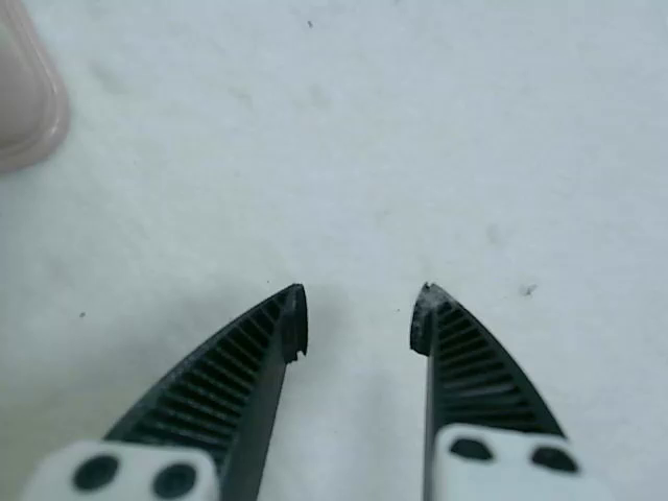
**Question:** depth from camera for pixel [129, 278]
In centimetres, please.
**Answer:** Its depth is about 16.1 centimetres.

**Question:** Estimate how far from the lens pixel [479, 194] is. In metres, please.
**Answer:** That's 0.192 metres.

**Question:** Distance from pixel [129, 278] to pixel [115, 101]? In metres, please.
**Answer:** That's roughly 0.065 metres.

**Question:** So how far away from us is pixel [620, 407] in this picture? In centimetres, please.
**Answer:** It's roughly 18.7 centimetres from the lens.

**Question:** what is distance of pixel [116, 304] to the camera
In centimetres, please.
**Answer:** Approximately 15.9 centimetres.

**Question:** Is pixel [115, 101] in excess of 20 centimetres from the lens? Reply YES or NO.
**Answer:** NO

